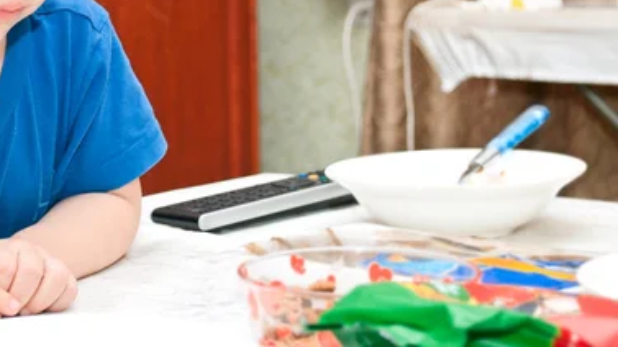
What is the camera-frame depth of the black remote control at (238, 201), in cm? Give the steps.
Edges: (163, 224), (338, 184)
Actual size across the line of sight ≈ 11.3 cm
Size in the image = √((338 - 163)² + (224 - 184)²) = 180 px
Focal length ≈ 2330 px
Distance = focal length · actual size / size in the image = 2330 · 11.3 / 180 = 146.3 cm
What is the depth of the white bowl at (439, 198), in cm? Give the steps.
Edges: (324, 172), (584, 172)
Actual size across the line of sight ≈ 15.6 cm
Size in the image = 584 - 324 = 260 px
Distance = focal length · actual size / size in the image = 2330 · 15.6 / 260 = 139.8 cm
